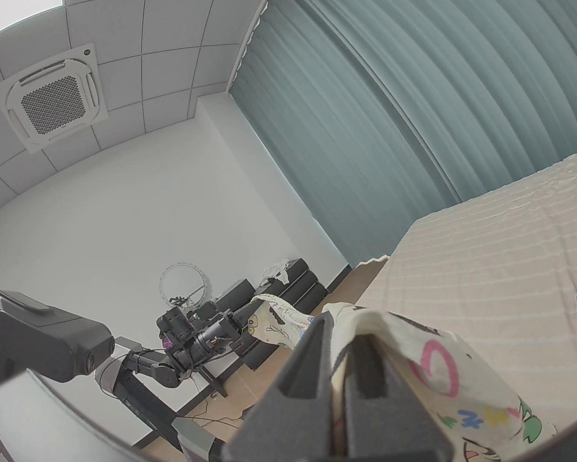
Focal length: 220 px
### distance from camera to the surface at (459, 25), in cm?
It's 70.1cm away.

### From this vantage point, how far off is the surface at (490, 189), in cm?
Depth: 112.0cm.

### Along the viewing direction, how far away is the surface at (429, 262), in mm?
That's 943mm.

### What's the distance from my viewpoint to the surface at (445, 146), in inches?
I'd say 48.0in.

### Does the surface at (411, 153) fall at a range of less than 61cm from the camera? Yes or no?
no

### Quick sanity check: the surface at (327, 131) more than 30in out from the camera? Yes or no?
yes

